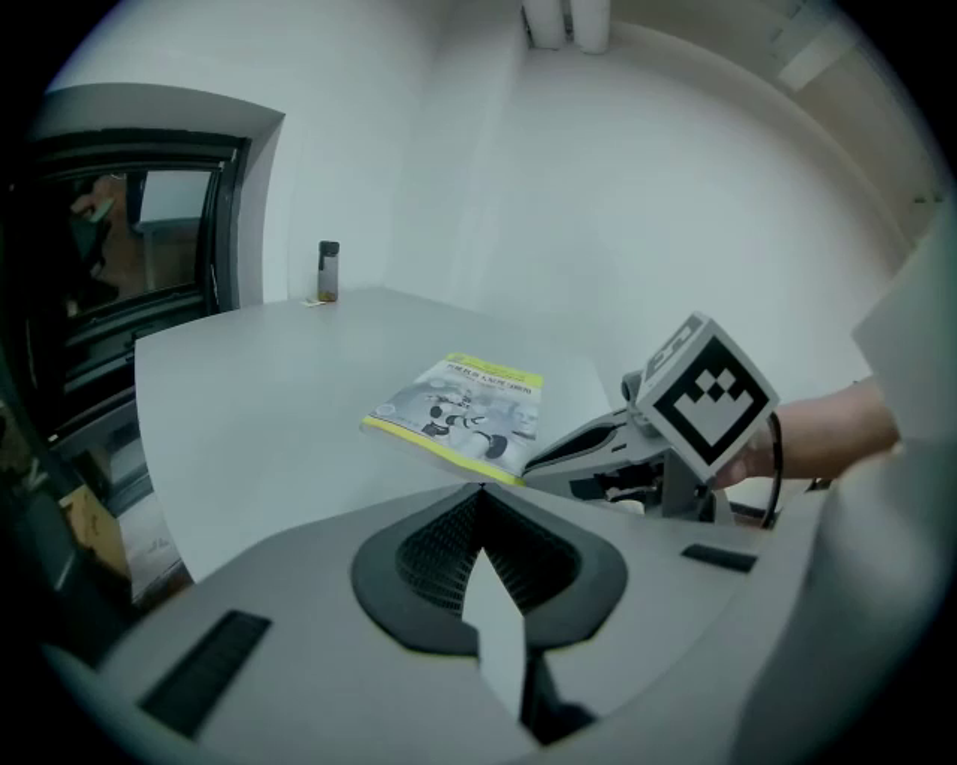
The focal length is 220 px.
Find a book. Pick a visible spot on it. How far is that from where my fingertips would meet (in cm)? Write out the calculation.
Where the fingertips would meet: at (494, 481), depth ≈ 11.0 cm
Book: at (456, 411), depth ≈ 29.2 cm
Ahead = object depth - fingertip depth = 29.2 - 11.0 = 18.2 cm
Right of the fingertips ≈ -3.8 cm
Down from the fingertips ≈ -0.9 cm
Total distance = √(ahead² + right² + down²) = √(18.2² + (-3.8)² + (-0.9)²) = 18.6 cm
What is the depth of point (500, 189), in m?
0.761
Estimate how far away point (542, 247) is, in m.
0.807
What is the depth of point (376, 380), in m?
0.321
